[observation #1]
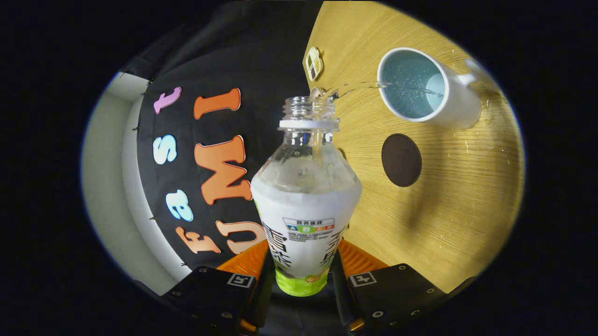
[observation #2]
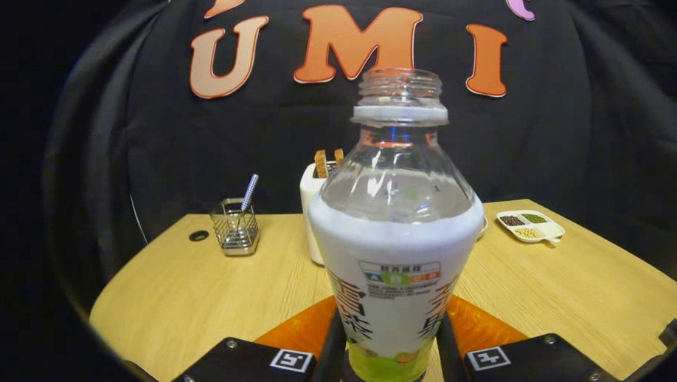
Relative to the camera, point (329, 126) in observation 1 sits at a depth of 2.8 inches.
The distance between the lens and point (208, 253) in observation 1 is 29.9 inches.
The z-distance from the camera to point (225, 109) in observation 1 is 25.4 inches.
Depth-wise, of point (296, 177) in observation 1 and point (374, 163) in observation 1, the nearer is point (296, 177) in observation 1.
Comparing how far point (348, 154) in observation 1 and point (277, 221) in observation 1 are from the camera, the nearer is point (277, 221) in observation 1.
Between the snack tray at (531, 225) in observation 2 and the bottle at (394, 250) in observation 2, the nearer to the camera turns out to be the bottle.
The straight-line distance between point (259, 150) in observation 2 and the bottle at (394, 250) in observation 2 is 24.3 inches.
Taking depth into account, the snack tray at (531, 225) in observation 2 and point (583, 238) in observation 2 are 6.5 inches apart.
